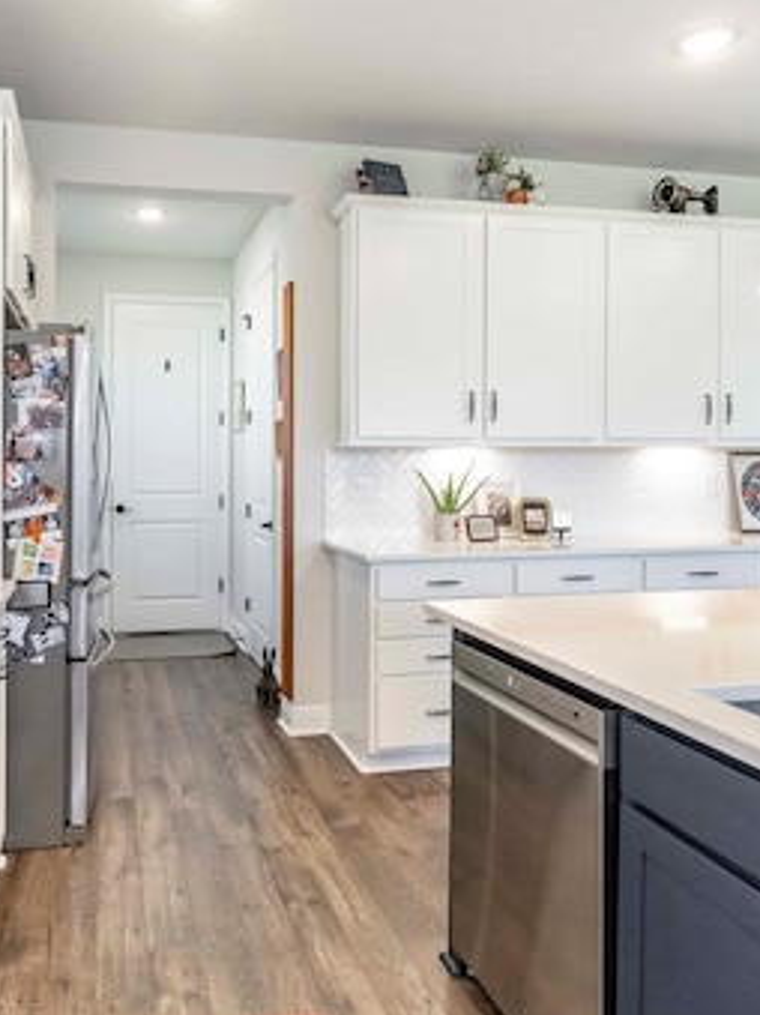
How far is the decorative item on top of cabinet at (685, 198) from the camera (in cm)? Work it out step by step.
Endpoints: (650, 193), (719, 202)
True span ~ 32.0 cm
Span in pixels = sqrt((719 - 650)**2 + (202 - 193)**2) = 70 px
Focal length ~ 900 px
Depth = focal length * true span / span in pixels = 900 * 32.0 / 70 = 411.4 cm
